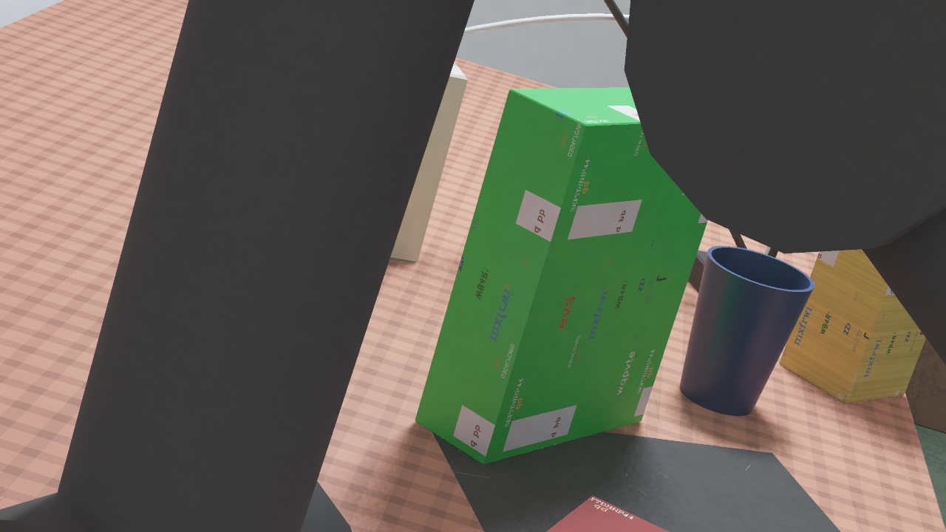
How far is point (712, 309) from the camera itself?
3.909 ft

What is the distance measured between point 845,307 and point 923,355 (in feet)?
7.95

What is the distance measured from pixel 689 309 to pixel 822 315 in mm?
129

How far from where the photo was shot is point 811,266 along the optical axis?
63.56 inches

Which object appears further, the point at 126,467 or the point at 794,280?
the point at 794,280

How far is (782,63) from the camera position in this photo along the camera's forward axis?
1.188 feet

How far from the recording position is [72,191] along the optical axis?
50.19 inches

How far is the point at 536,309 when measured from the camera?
1.00m

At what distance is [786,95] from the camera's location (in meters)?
0.36

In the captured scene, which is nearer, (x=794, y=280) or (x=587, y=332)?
(x=587, y=332)

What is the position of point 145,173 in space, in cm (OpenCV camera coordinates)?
(-8.1, -2.3, 43.4)

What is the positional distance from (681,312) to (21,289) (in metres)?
0.54

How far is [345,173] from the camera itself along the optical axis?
411 millimetres

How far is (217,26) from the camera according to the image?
15.96 inches

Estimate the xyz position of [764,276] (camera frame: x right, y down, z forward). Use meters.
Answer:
(0.206, 0.008, 1.238)

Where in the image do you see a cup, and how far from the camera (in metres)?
(740, 327), 1.182 metres

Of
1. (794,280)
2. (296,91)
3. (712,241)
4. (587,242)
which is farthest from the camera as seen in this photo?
(712,241)

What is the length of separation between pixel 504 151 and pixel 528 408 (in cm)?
15.7
